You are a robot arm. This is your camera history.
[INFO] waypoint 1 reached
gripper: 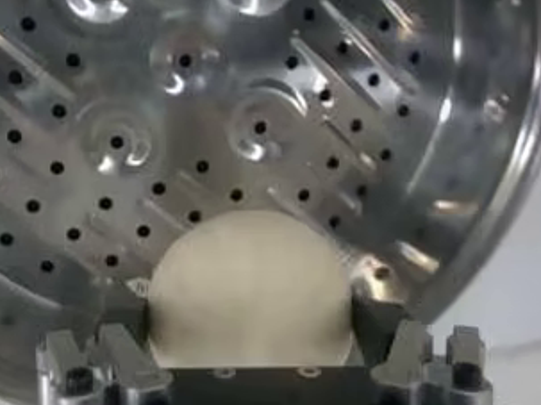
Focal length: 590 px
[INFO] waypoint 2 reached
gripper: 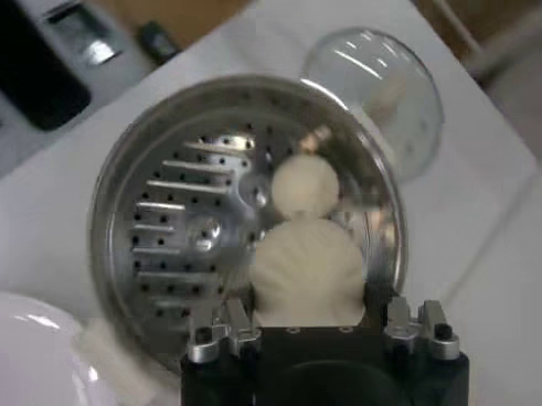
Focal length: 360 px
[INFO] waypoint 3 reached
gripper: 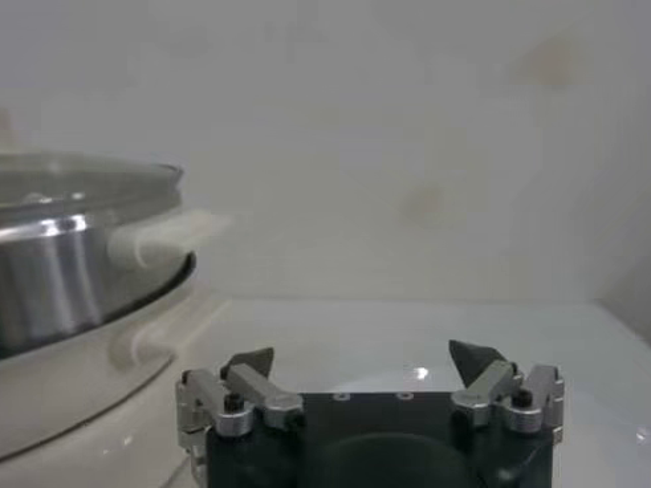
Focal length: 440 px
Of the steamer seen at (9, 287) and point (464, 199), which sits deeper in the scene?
The farther one is point (464, 199).
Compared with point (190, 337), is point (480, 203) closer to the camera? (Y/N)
N
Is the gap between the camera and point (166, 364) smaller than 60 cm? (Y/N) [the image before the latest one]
Y
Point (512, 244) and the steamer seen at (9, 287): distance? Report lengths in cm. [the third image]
Roughly 56.2 cm.
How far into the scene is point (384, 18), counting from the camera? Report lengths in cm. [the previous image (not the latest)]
About 68.3 cm.
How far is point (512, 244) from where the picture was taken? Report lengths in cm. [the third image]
Approximately 59.6 cm.
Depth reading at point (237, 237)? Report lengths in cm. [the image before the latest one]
Depth: 40.0 cm.
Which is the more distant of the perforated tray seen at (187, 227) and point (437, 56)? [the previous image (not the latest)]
Point (437, 56) is further away.
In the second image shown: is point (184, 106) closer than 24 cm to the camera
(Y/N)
N
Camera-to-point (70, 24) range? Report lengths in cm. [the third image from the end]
Point (70, 24) sits about 26.0 cm away.
